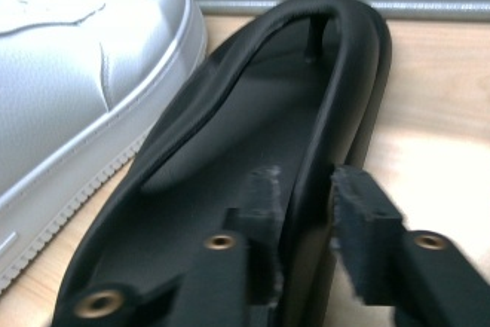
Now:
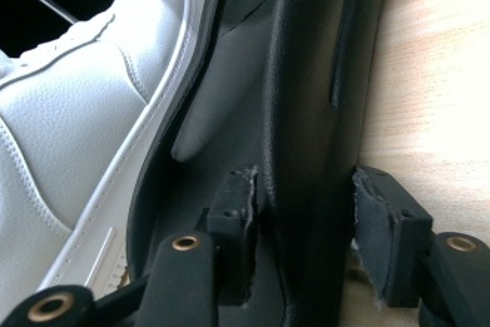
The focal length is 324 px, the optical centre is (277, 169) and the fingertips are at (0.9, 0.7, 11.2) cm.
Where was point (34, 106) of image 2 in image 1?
out of view
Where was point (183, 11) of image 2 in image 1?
[177, 30]
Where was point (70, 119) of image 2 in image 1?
[15, 103]
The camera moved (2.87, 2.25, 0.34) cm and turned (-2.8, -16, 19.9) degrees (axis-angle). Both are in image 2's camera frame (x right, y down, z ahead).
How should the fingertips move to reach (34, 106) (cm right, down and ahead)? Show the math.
Same point in image 1: out of view, so can't triangulate
Depth ≈ 15.6 cm
Right of the camera = (x - centre x) · depth / focal length = (34 - 277) · 15.6 / 324 = -11.7 cm
Down from the camera = (y - centre y) · depth / focal length = (106 - 169) · 15.6 / 324 = -3.0 cm
From the fingertips = (right, down, depth) - fingertips = (-11.7, -3.0, 15.6) - (0.9, 0.7, 11.2) = (-12.6, -3.7, 4.4) cm
Between the fingers? no
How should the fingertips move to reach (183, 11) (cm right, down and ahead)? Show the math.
Same point in image 1: (177, 30)
Lens distortion: small
Corrected for the turn = (177, 30) rotated by (2.8, 16, -19.9) degrees = (226, 46)
Shift in x = 226 - 183 = 43 px
Pixels from centre = 226 - 277 = -51 px
Depth = (focal length · move right - pixels from centre · move ahead) / shift = (324 · 2.87 - (-51) · 0.34) / 43 = (929.88 - (-17.34)) / 43 = 947.22 / 43 = 22.0 cm
Right of the camera = (x - centre x) · depth / focal length = (183 - 277) · 22.0 / 324 = -6.4 cm
Down from the camera = (y - centre y) · depth / focal length = (11 - 169) · 22.0 / 324 = -10.7 cm
From the fingertips = (right, down, depth) - fingertips = (-6.4, -10.7, 22.0) - (0.9, 0.7, 11.2) = (-7.3, -11.4, 10.8) cm
Between the fingers? no
